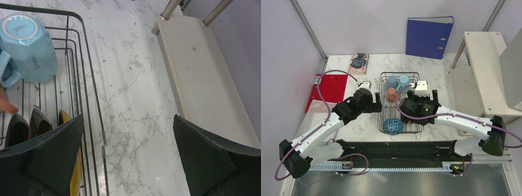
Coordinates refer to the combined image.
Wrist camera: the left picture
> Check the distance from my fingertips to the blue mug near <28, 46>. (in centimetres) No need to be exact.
It measures 20 cm.
